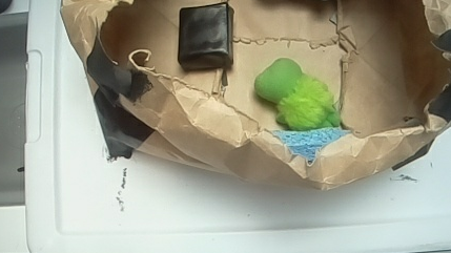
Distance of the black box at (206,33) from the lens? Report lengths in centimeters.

About 27.2 centimeters.

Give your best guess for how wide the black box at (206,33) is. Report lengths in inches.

About 1.7 inches.

